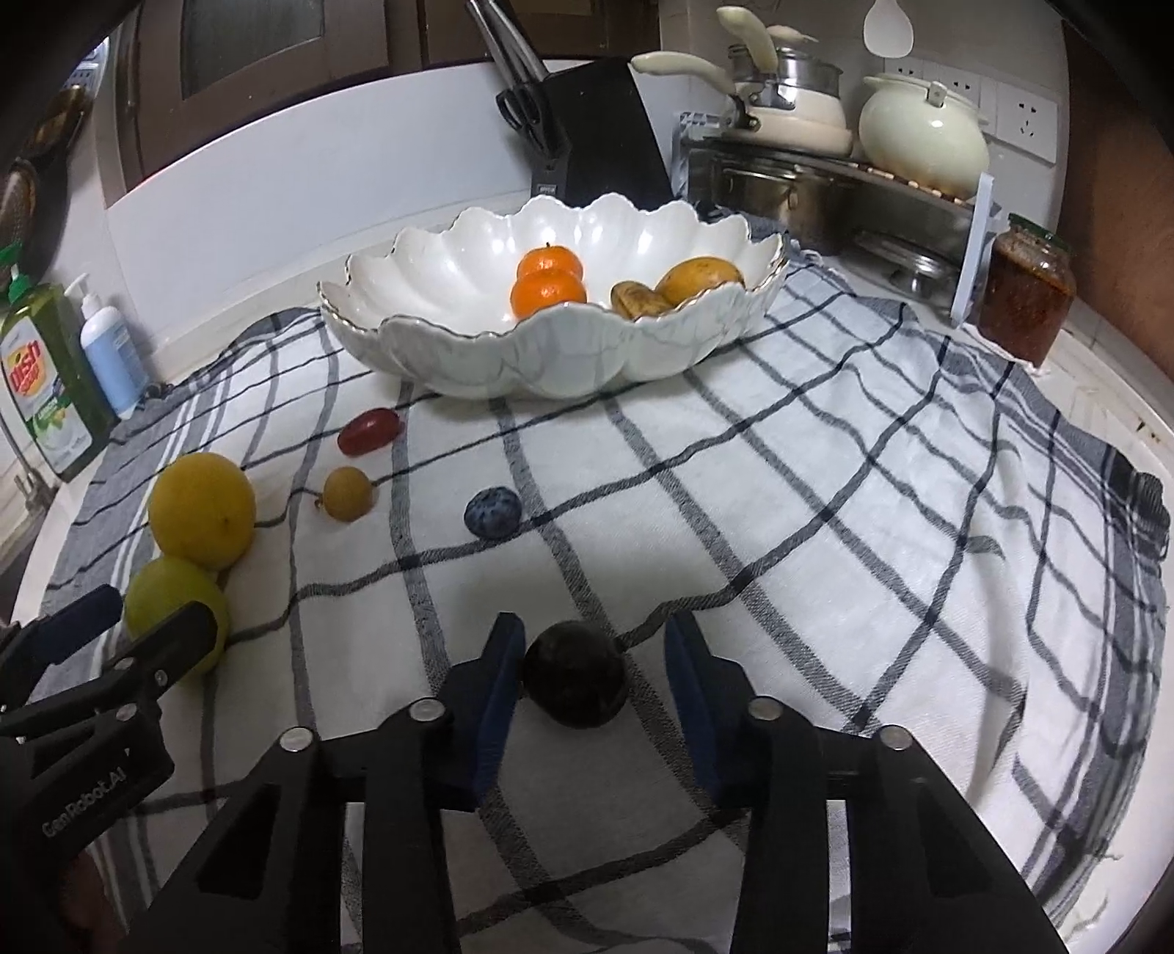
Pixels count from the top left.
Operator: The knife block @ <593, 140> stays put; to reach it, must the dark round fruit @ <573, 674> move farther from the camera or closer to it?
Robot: farther
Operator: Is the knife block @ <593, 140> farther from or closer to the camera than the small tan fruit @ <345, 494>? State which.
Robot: farther
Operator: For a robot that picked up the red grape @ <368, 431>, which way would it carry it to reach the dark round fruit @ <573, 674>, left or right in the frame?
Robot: right
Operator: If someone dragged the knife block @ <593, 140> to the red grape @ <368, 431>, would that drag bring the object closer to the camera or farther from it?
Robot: closer
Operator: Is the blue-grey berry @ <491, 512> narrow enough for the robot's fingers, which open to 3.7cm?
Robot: yes
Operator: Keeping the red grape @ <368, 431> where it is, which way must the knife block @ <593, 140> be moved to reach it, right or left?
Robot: left
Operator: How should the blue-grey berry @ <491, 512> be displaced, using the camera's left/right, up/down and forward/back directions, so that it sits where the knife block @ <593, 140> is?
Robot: right: 3.7cm / up: 37.9cm / forward: 19.7cm
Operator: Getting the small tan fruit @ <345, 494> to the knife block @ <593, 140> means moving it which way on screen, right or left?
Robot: right
